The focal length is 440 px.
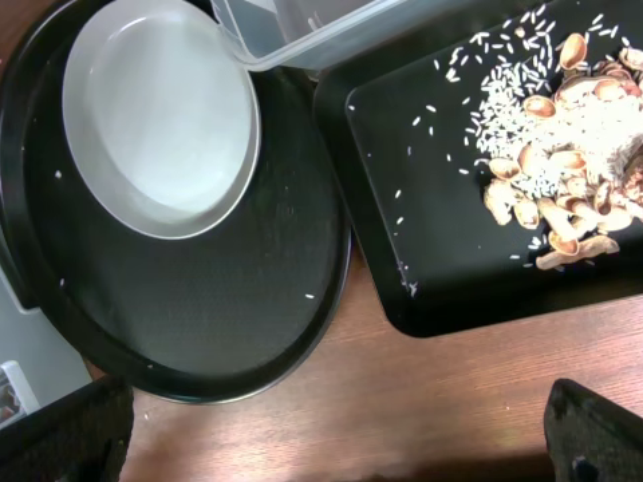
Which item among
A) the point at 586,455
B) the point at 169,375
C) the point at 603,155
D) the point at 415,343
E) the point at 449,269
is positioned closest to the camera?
the point at 586,455

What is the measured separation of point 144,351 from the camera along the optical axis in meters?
0.442

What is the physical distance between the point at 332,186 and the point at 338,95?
0.066m

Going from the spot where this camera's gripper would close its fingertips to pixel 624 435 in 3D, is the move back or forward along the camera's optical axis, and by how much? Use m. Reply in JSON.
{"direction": "back", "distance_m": 0.027}

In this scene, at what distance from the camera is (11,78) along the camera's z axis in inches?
15.34

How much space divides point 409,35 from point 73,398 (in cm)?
25.9

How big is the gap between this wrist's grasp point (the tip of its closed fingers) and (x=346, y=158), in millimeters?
233

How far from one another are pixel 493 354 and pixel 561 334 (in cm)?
5.0

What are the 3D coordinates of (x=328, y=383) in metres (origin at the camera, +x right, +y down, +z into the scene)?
(0.007, 0.124, 0.379)

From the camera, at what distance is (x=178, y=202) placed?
0.380 meters

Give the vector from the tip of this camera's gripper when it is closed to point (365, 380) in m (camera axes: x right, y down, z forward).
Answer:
(0.034, 0.083, 0.271)

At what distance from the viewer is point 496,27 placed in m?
0.266

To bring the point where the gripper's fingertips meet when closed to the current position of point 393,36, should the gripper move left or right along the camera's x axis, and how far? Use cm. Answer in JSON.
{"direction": "right", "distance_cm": 4.0}

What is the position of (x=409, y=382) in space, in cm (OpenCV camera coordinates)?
(7.2, 11.5, 35.2)

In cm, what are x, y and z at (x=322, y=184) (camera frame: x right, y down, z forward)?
(0.1, -4.3, 33.3)

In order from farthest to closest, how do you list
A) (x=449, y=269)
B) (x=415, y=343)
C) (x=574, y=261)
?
(x=415, y=343), (x=449, y=269), (x=574, y=261)

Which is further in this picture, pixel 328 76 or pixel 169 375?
pixel 169 375

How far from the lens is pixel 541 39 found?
259 millimetres

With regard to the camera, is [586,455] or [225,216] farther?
[225,216]

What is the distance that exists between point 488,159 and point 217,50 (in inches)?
8.51

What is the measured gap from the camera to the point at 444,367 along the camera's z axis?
0.338m

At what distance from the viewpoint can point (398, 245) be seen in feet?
1.061

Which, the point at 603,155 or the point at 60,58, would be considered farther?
the point at 60,58

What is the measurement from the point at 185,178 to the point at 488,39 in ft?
0.834

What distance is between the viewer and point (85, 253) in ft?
1.429

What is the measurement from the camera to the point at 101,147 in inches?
15.33

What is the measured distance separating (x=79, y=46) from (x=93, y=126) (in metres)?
0.065
